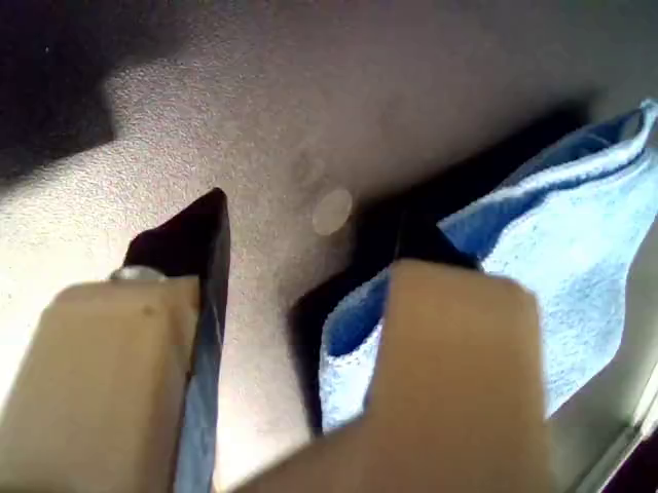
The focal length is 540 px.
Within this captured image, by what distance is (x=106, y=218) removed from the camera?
0.404ft

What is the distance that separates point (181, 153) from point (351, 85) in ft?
0.154

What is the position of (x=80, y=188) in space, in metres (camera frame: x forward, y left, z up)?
(0.116, 0.047, 0.014)

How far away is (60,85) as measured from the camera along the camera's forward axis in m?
0.104

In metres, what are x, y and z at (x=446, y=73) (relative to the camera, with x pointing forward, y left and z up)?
(0.153, -0.041, 0.051)

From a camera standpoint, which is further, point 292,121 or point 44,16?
point 292,121

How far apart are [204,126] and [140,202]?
0.075 feet

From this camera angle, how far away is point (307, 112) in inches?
5.37

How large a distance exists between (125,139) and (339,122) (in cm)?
5.6

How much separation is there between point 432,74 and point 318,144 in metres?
0.039

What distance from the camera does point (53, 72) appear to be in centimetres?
10.2

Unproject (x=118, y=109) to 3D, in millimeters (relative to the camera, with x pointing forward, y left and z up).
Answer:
(112, 38, 30)

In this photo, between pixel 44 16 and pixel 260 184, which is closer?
pixel 44 16

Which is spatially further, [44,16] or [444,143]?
[444,143]

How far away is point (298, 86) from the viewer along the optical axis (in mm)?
131

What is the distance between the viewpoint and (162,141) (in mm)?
121

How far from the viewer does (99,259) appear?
0.128 m

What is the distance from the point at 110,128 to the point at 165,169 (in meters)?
0.016

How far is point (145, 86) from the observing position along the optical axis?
11.2 centimetres

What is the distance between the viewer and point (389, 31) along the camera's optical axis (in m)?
0.136
